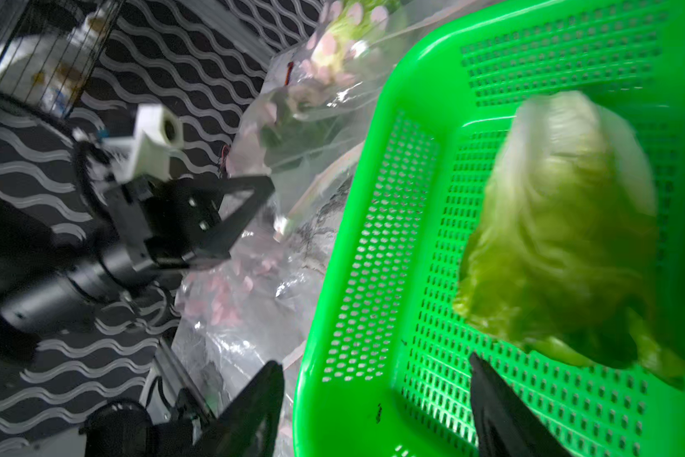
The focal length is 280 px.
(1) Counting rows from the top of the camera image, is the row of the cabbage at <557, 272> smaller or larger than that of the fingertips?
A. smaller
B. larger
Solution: A
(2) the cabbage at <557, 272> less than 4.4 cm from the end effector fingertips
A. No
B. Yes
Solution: A
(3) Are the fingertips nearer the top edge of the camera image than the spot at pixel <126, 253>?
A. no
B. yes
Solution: A
